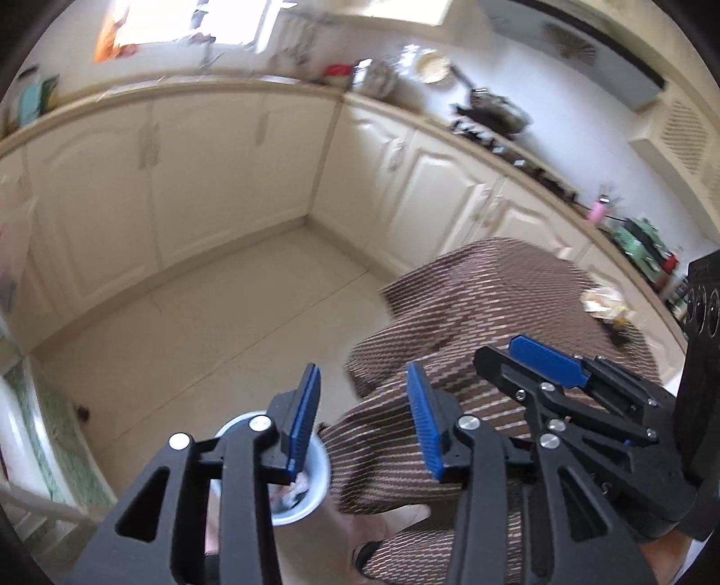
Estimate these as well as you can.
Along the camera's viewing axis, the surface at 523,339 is 15.9 centimeters out.
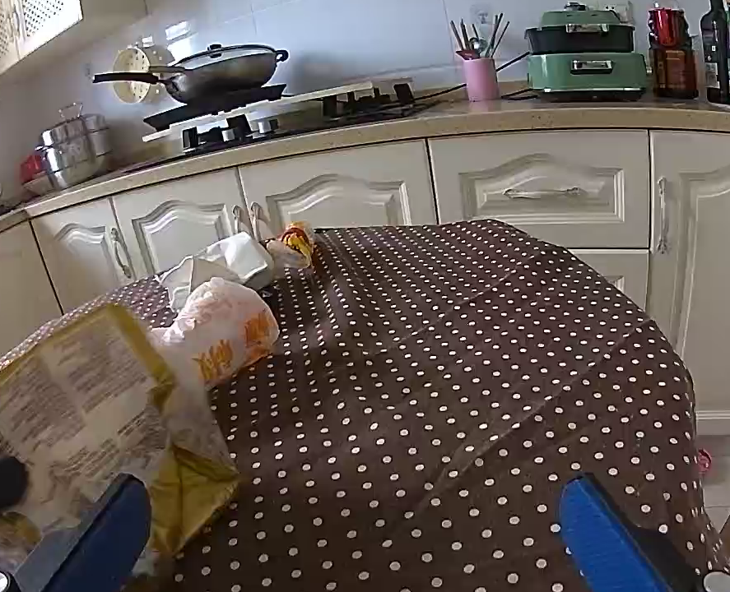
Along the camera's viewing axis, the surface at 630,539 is 7.9 centimeters out.
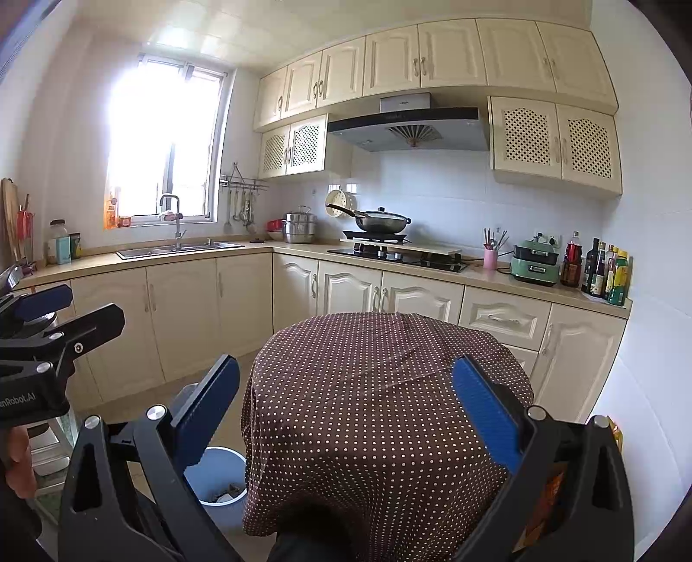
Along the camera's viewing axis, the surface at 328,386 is 41.7 centimeters out.
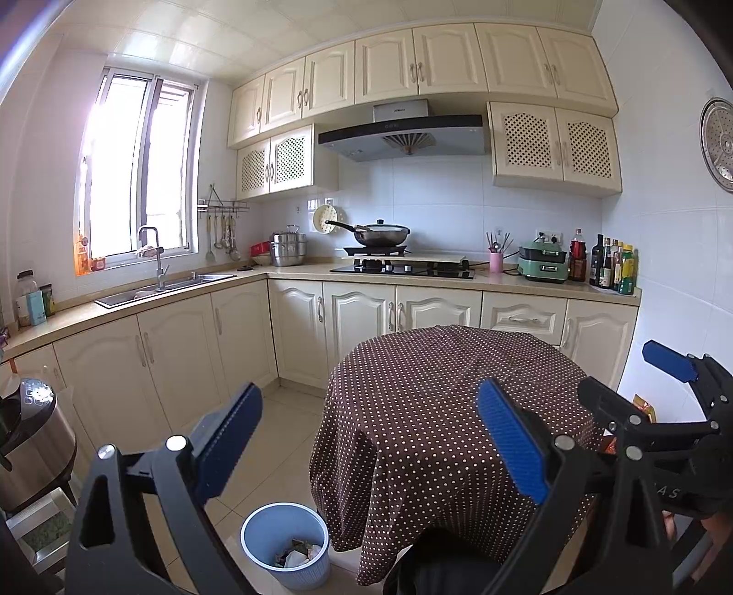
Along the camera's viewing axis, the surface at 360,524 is 47.9 centimeters out.
